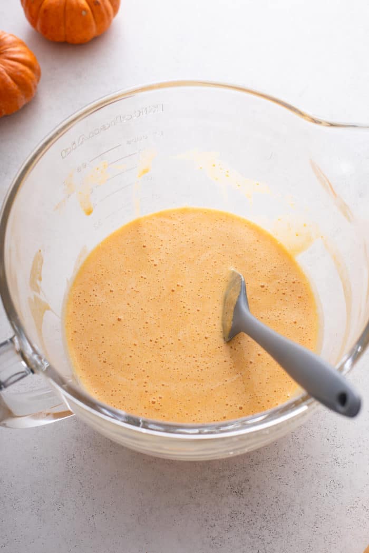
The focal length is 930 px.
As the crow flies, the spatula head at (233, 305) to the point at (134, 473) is 14.8 centimeters.
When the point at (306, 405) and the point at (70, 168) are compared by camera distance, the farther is the point at (70, 168).
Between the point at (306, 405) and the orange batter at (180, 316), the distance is 17.1 centimeters.
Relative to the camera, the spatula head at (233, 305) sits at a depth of 71.8 centimeters.
